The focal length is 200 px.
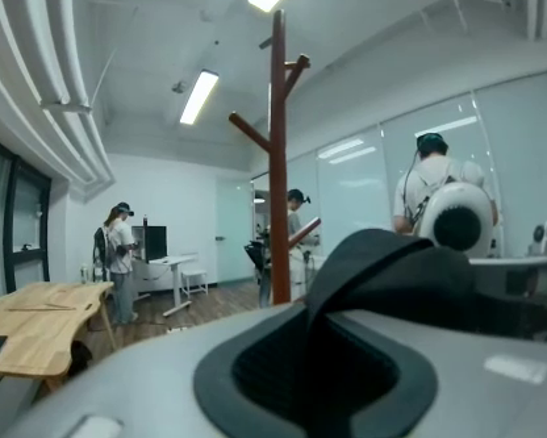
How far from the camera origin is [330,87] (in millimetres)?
2794

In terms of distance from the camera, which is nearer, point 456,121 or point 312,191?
point 456,121

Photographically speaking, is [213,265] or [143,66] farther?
[213,265]

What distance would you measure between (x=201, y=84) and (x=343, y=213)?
2.526 m

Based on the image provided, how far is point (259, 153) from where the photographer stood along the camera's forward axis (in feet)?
14.902

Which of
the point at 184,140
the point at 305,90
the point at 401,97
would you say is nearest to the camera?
the point at 401,97

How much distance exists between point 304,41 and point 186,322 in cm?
411.1

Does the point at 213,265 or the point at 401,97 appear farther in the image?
the point at 213,265

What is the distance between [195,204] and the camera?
4.142 meters

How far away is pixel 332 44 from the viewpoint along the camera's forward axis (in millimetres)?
2054

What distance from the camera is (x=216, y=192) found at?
441.9cm

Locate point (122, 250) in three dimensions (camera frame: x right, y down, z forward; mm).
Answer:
(-2025, 430, 2397)

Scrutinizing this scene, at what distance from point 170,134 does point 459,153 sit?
495.4 centimetres

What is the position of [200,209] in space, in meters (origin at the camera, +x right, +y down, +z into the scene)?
(-1.560, -0.189, 4.196)

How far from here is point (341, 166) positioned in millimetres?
2719

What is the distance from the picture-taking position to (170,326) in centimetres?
238.1

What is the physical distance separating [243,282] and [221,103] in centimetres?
381.2

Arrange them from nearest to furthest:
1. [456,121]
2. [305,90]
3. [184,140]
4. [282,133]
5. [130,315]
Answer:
[282,133], [456,121], [130,315], [305,90], [184,140]

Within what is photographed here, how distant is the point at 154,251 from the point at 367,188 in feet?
10.438

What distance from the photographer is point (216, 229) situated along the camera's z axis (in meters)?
4.343

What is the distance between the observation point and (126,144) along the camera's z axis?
3.457 m

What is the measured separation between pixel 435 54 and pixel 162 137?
16.058ft

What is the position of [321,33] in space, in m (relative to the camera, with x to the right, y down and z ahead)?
(0.530, -2.370, 1.897)
